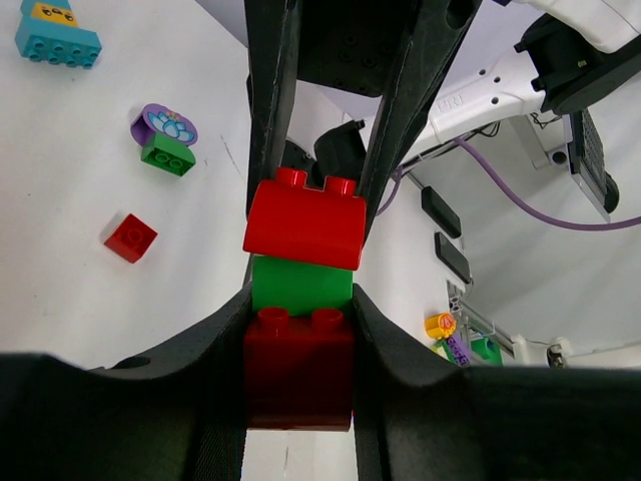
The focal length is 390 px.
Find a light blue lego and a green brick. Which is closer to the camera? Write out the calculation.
Light blue lego: at (52, 42), depth ≈ 36.2 cm
Green brick: at (163, 152), depth ≈ 41.1 cm
Compare the depths: 36.2 < 41.1
Closer to the camera: light blue lego
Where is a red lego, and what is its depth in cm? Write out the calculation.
Position in the image: (296, 222)
Endpoints: (251, 207), (364, 228)
Size in the image = sqrt((364 - 251)^2 + (228 - 207)^2) = 115 px
Physical size ≈ 3.1 cm
Depth = focal length * physical size / size in the image = 390 * 3.1 / 115 = 10.5 cm
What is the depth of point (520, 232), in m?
1.21
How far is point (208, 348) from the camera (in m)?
0.09
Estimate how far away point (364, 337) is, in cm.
9.6
